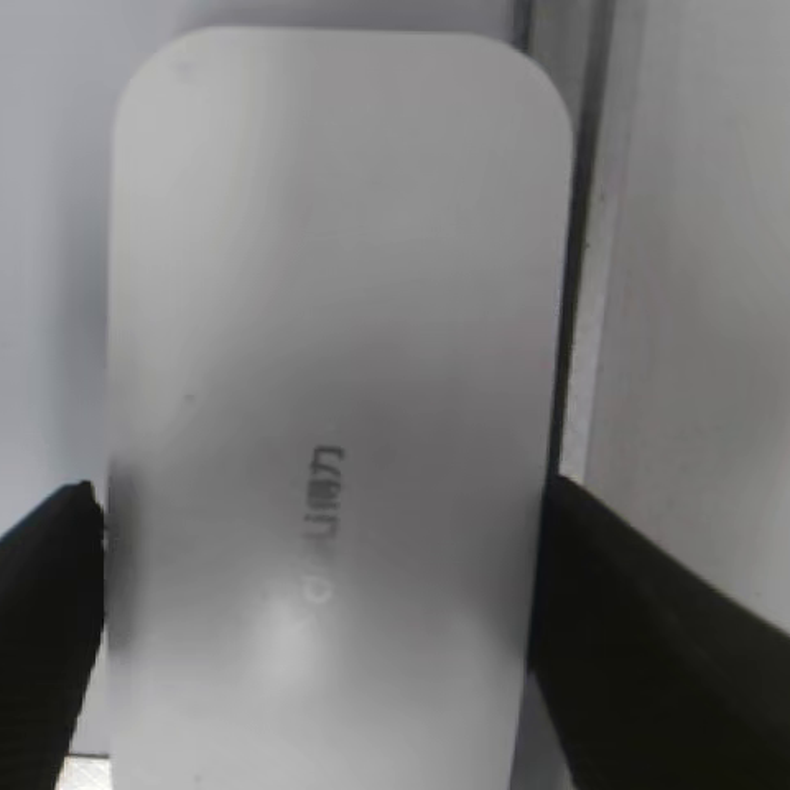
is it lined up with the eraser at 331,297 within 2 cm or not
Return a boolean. false
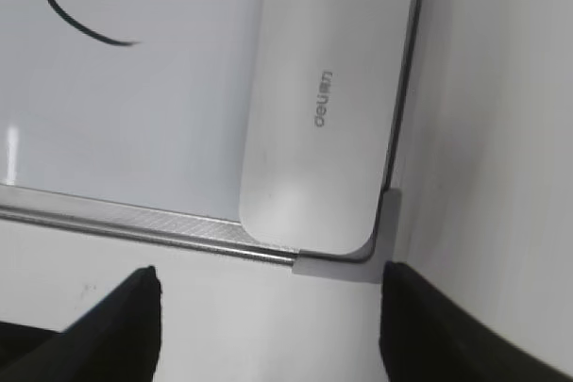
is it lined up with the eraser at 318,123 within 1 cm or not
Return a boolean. false
